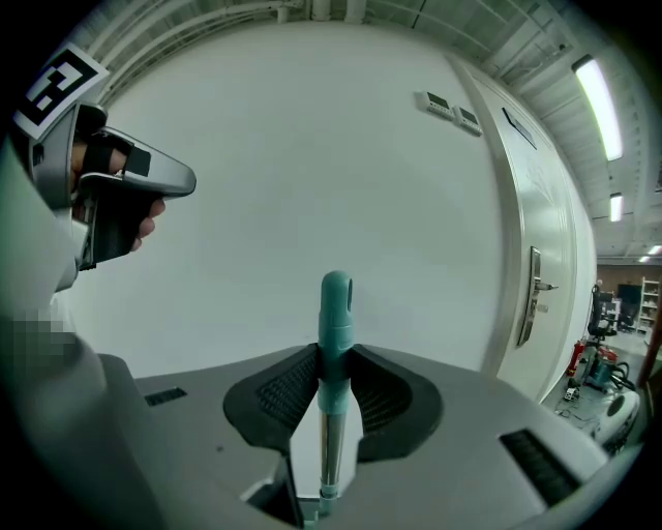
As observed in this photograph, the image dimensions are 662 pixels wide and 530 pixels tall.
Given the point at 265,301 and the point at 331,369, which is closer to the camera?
the point at 331,369

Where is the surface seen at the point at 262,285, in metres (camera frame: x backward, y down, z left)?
(-0.243, 0.036, 0.118)

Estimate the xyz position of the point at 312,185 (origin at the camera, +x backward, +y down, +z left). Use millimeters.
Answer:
(-254, -135, 37)

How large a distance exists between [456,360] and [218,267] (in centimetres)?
54.1

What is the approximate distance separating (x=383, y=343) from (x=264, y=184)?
35.5cm

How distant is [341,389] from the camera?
0.10 metres

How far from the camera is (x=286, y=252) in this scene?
249 millimetres

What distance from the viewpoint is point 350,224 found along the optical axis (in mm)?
259

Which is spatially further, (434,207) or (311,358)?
(434,207)

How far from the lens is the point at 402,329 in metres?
0.27

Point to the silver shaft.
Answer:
(330, 445)

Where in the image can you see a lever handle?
(533, 298)

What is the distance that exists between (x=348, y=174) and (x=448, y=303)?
0.32 m

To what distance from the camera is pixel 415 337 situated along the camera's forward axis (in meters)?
0.27

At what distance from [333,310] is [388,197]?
0.25m

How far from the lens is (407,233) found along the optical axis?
267 millimetres

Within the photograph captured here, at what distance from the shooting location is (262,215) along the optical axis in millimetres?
246

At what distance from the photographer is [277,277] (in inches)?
9.72
